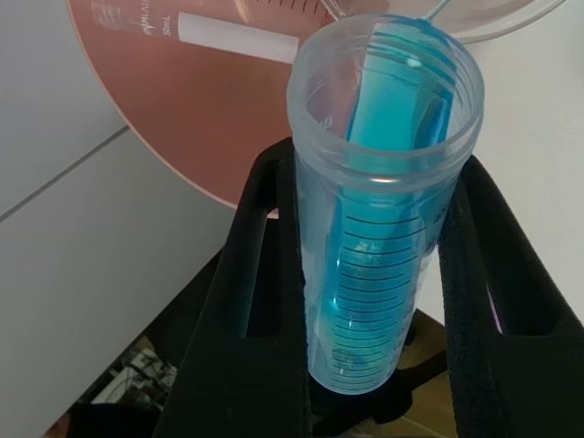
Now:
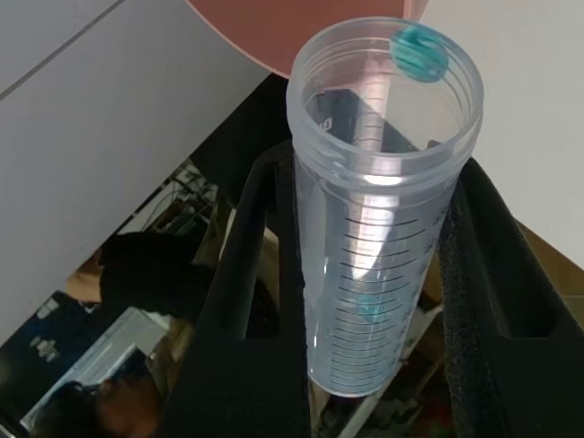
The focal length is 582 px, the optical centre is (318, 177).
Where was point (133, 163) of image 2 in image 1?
[88, 329]
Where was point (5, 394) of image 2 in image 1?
out of view
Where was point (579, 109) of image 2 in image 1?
[538, 226]
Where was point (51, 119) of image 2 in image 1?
[2, 279]
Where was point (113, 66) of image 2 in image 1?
[72, 223]
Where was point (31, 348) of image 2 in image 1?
out of view
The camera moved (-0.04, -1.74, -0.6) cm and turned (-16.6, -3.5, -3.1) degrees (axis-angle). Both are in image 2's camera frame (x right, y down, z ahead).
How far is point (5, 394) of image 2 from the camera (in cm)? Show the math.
In image 1: out of view, so can't triangulate
Depth by eye ~ 237.7 cm
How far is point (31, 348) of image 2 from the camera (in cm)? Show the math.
In image 1: out of view, so can't triangulate
Depth by eye ~ 244.2 cm
